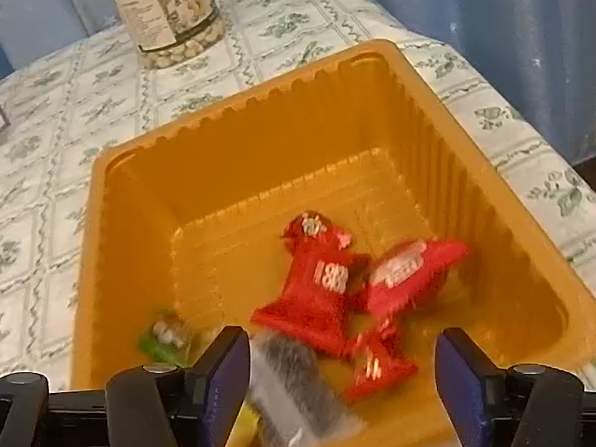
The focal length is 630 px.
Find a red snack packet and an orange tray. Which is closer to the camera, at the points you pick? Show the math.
Red snack packet: pixel (410, 271), depth ≈ 27.7 cm
Orange tray: pixel (345, 136), depth ≈ 42.0 cm
Comparison: 27.7 < 42.0
Closer: red snack packet
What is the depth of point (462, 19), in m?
1.070
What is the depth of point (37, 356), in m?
0.368
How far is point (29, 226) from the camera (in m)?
0.482
